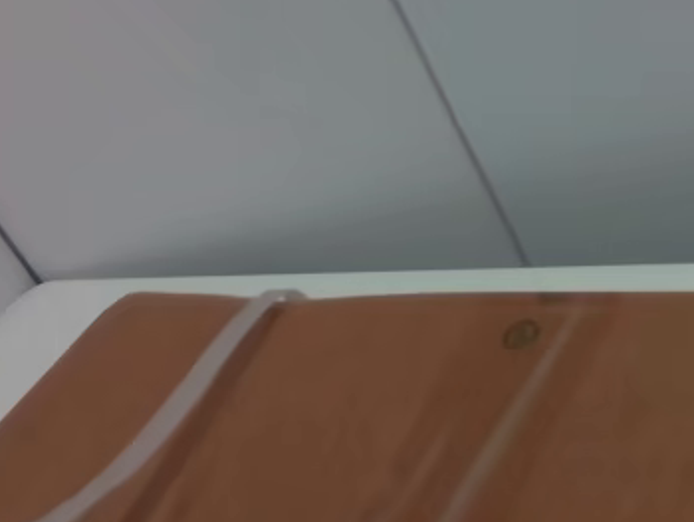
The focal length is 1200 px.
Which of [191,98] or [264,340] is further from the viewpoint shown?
[191,98]

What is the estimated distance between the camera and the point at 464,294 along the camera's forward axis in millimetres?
353

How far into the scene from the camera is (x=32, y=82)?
0.824m

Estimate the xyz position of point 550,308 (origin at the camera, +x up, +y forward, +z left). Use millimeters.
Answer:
(-13, 327, -55)

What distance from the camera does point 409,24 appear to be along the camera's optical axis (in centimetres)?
62.8

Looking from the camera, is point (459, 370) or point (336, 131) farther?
point (336, 131)

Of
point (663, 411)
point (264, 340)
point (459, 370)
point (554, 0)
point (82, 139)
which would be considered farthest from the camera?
point (82, 139)

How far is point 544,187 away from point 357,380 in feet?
1.113

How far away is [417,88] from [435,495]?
1.287 ft

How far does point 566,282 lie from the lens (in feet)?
1.957

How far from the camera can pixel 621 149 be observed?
616 millimetres

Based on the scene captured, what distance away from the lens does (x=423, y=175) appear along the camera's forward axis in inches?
27.66

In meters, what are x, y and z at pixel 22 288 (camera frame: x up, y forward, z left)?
(-0.023, 1.020, 0.275)

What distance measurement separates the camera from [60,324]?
92.5 centimetres

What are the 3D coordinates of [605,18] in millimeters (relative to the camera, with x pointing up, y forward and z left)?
(114, 565, -122)

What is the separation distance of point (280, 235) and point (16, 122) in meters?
0.222

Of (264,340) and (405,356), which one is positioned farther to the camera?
(264,340)

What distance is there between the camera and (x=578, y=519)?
269mm

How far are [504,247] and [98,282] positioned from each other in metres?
0.377

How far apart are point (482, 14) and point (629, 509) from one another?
380 millimetres

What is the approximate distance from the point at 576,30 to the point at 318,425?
308 millimetres

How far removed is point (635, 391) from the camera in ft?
0.944

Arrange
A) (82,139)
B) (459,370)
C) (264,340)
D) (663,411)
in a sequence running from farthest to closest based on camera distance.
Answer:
1. (82,139)
2. (264,340)
3. (459,370)
4. (663,411)
